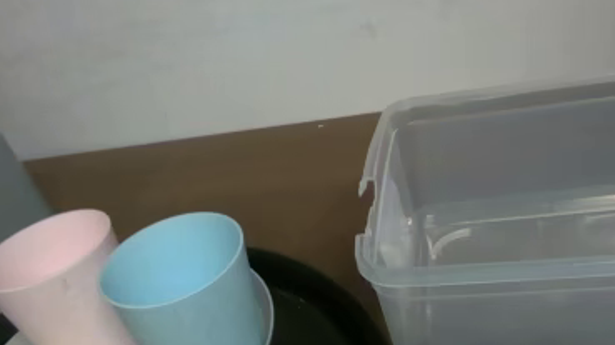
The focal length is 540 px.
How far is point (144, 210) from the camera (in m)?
0.523
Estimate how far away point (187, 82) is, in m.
0.641
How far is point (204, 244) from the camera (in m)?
0.310
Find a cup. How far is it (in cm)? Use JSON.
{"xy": [177, 279], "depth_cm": 31.9}
